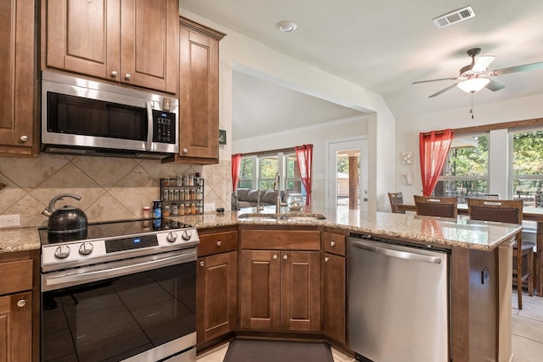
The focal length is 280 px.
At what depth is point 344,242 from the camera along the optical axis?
1.97 metres

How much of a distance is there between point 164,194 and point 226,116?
39.0 inches

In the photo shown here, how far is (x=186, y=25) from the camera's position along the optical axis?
2290 mm

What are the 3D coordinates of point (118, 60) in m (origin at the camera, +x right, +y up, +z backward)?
(-1.01, 0.79, -1.90)

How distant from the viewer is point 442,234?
5.20 ft

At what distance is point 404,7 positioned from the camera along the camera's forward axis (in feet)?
8.18

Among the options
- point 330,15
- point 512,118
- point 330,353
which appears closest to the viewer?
point 330,353

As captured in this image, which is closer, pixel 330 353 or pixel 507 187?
pixel 330 353

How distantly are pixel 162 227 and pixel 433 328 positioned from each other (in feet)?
5.60

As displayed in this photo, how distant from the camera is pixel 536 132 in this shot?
158 inches

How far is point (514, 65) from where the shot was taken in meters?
3.73

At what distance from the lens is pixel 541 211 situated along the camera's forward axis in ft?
11.2

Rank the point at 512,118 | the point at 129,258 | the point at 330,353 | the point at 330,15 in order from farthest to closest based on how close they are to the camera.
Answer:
the point at 512,118
the point at 330,15
the point at 330,353
the point at 129,258

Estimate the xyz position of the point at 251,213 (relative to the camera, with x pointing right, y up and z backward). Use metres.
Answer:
(-0.18, -0.29, -2.57)

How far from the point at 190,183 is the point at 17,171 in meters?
1.14

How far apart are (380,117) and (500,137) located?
1.78 metres

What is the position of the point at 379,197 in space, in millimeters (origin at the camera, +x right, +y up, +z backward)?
(1895, -288, -4910)

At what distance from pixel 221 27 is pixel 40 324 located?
2.72m

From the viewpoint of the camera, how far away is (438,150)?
480 cm

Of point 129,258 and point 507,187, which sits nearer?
point 129,258

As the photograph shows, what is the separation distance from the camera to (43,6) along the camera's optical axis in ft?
5.40

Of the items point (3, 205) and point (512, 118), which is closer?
point (3, 205)

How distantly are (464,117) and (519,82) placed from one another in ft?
2.73
